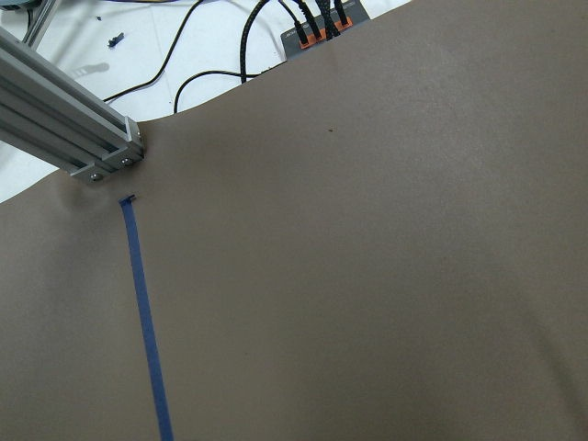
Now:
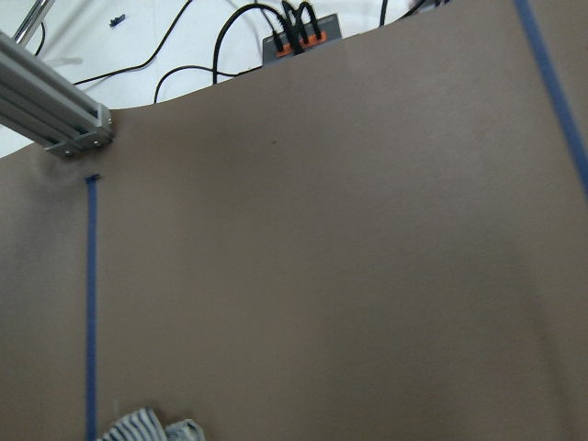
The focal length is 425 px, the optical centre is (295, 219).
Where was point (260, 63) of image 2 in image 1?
[283, 59]
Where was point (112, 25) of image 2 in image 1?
[111, 45]
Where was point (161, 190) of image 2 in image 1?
[208, 202]
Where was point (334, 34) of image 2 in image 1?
[359, 17]
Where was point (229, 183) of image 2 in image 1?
[286, 182]
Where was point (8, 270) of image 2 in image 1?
[44, 316]
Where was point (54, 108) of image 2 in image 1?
[82, 125]
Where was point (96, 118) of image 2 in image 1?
[125, 132]
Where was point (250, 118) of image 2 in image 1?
[297, 110]
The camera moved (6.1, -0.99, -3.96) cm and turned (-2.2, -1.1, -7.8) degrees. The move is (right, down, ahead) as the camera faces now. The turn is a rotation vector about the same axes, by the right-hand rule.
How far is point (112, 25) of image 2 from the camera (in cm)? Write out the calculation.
Match in image 1: (111, 45)
Lens distortion: small
Without the rotation = (111, 45) rotated by (2.2, 1.1, 7.8) degrees = (144, 4)
Shift in x = 144 - 112 = 32 px
Pixels from centre = 144 - 295 = -151 px
Depth = (focal length * move right - pixels from centre * move ahead) / shift = (425 * 6.1 - (-151) * (-3.96)) / 32 = (2592.5 - 597.96) / 32 = 1994.54 / 32 = 62.3 cm
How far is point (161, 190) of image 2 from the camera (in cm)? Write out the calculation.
Match in image 1: (208, 202)
Lens distortion: small
Without the rotation = (208, 202) rotated by (2.2, 1.1, 7.8) degrees = (220, 175)
Shift in x = 220 - 161 = 59 px
Pixels from centre = 220 - 295 = -75 px
Depth = (focal length * move right - pixels from centre * move ahead) / shift = (425 * 6.1 - (-75) * (-3.96)) / 59 = (2592.5 - 297) / 59 = 2295.5 / 59 = 38.9 cm
